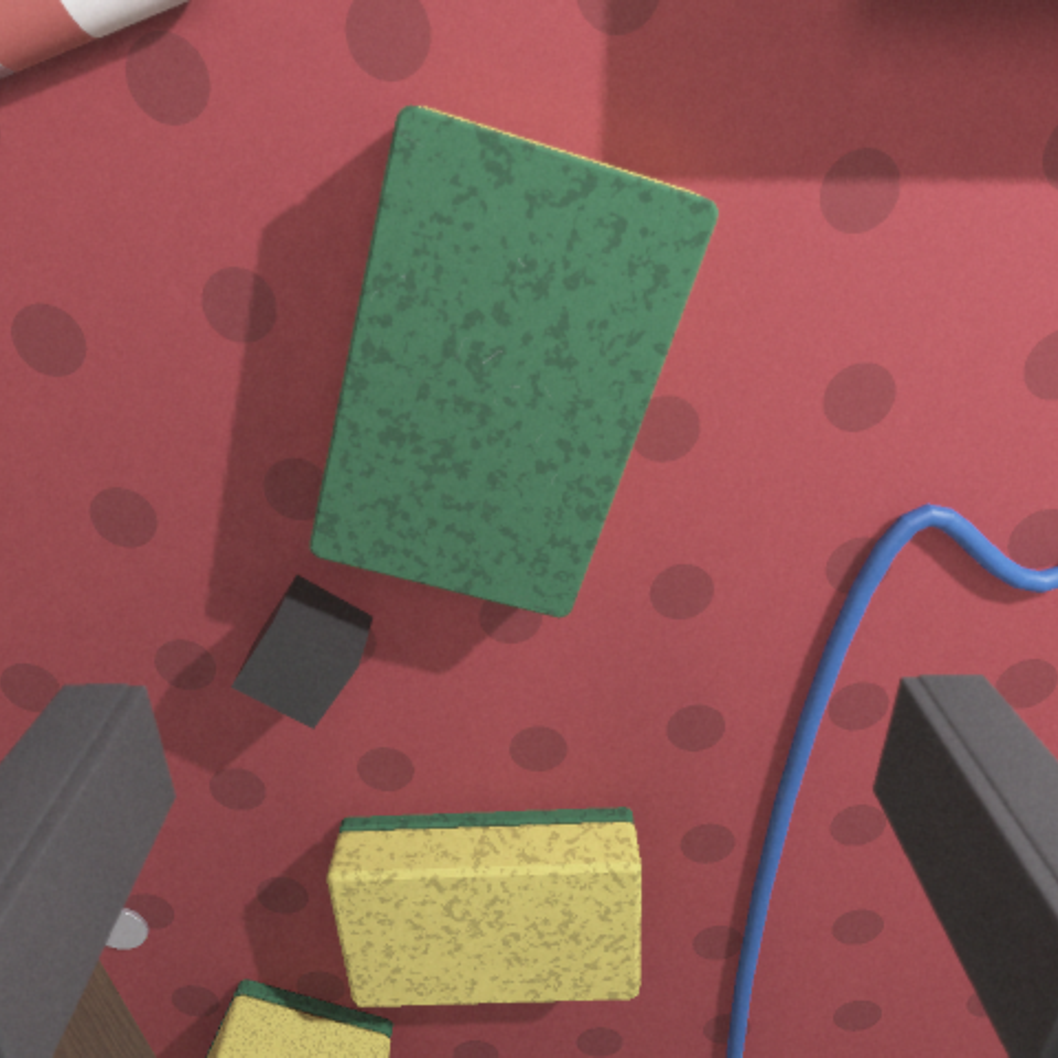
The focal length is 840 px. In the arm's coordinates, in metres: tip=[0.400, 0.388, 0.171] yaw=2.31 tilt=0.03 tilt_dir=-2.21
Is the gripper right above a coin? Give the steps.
Coin: pixel (128, 931)
Spot straight below the gripper: (521, 457)
Gap right in the picture ~ -0.151 m
Gap up in the picture ~ -0.200 m
Picture right, in the arm's axes = (cos(yaw), sin(yaw)) = (cos(2.31), sin(2.31)) = (-0.674, 0.739)
Picture up, in the arm's axes = (-sin(yaw), cos(yaw)) = (-0.739, -0.674)
Move = gap right * picture right + gap up * picture up = -0.151 * (-0.674, 0.739) + (-0.200) * (-0.739, -0.674) = (0.250, 0.023) m
New position = tip + move = (0.400, 0.388) + (0.250, 0.023) = (0.650, 0.411) m
Length of the move = sqrt(0.250**2 + 0.023**2) = 0.251 m
Lined up (within 0.02 m)? 0.251 >= 0.02, so no
